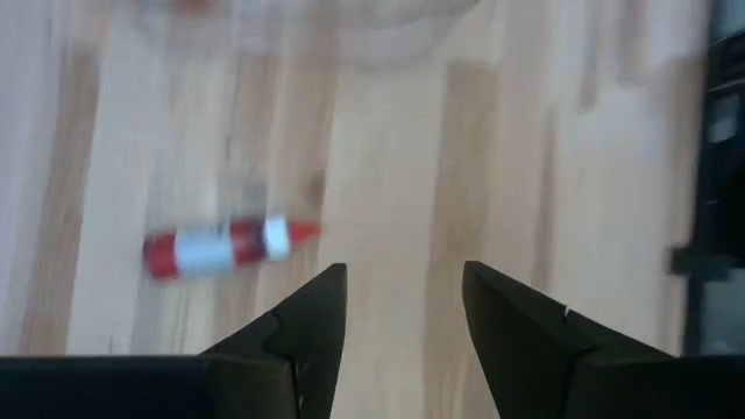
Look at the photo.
The distance separating the small bottle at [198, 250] from the fingertips is 19.5 cm.
